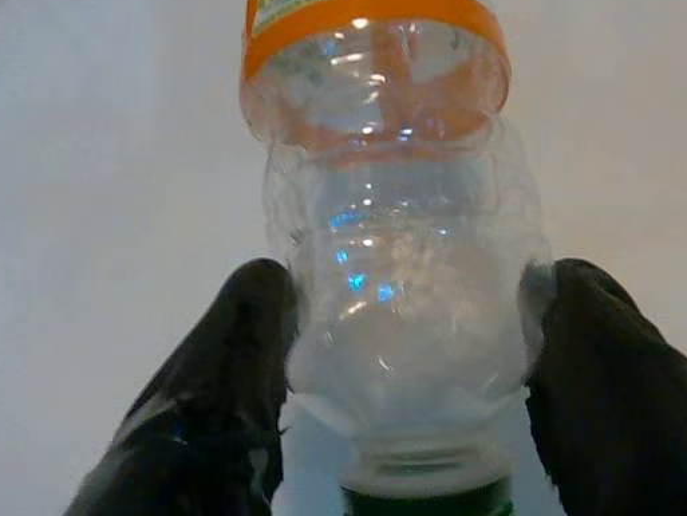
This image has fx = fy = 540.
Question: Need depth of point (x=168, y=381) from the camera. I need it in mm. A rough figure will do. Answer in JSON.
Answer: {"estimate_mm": 71}

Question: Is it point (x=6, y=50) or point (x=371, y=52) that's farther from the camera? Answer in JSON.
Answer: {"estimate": "point (x=6, y=50)"}

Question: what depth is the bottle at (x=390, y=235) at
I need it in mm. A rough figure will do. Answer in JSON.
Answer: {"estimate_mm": 88}

